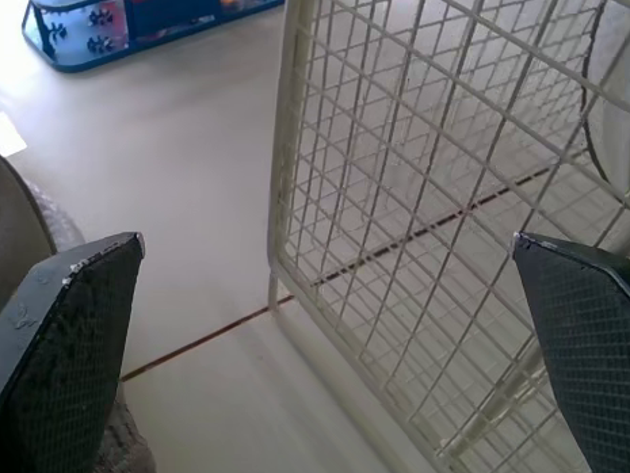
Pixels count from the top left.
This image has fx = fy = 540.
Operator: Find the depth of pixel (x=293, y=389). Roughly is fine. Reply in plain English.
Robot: Pixel (x=293, y=389) sits 20 cm from the camera.
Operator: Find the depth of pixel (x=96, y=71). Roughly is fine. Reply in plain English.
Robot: Pixel (x=96, y=71) sits 34 cm from the camera.
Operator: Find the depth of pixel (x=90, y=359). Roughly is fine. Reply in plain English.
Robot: Pixel (x=90, y=359) sits 7 cm from the camera.
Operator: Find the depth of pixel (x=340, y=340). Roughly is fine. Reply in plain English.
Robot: Pixel (x=340, y=340) sits 21 cm from the camera.
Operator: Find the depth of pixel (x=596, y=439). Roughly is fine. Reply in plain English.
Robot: Pixel (x=596, y=439) sits 8 cm from the camera.
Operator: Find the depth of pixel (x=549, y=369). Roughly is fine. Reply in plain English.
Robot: Pixel (x=549, y=369) sits 9 cm from the camera.
